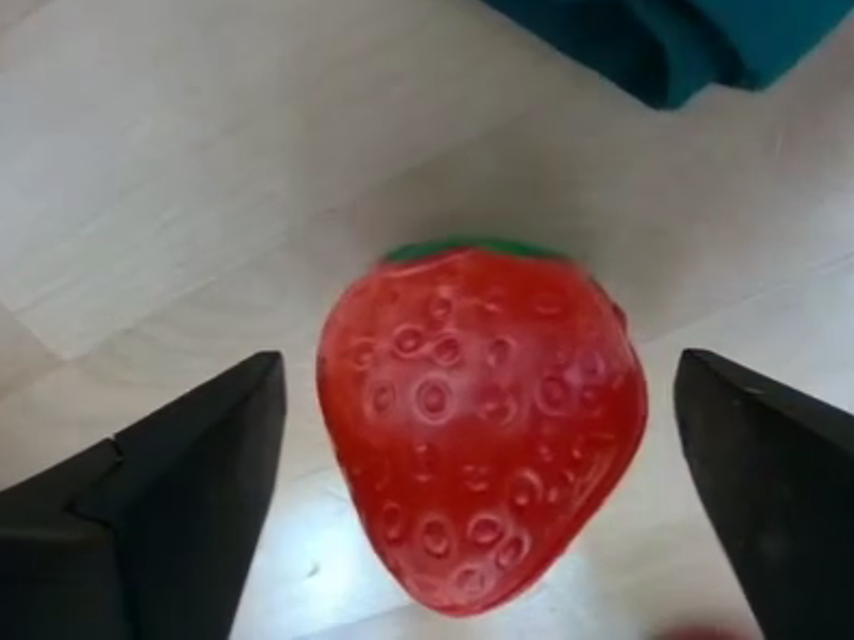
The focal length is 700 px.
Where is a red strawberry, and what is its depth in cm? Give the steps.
Position in the image: (481, 370)
Edge pixels: (432, 244), (542, 573)
Span in pixels = sqrt((542 - 432)^2 + (573 - 244)^2) = 347 px
Actual span ≈ 4.4 cm
Distance from the camera = focal length * actual span / span in pixels = 700 * 4.4 / 347 = 8.9 cm
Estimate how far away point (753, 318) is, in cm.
11.7
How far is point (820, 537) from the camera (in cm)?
6.6
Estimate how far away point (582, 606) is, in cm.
16.1
